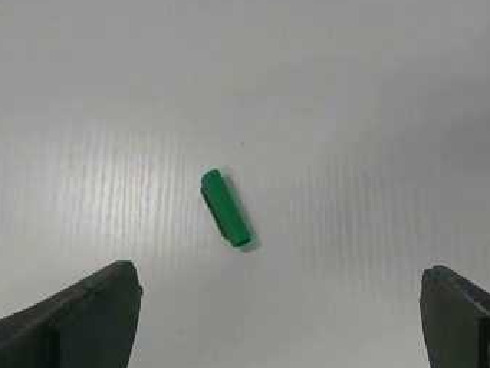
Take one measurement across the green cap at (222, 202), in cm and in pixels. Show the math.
True span ≈ 4.3 cm
Edges: (207, 172), (243, 244)
Span in pixels = √((243 - 207)² + (244 - 172)²) = 80 px
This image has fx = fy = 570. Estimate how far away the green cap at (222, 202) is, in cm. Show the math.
Distance = focal length · true span / span in pixels = 570 · 4.3 / 80 = 30.6 cm
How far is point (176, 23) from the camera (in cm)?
33.0
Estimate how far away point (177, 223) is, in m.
0.303
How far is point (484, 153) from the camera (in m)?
0.278
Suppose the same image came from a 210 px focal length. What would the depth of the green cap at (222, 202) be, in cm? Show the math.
Distance = focal length · true span / span in pixels = 210 · 4.3 / 80 = 11.3 cm
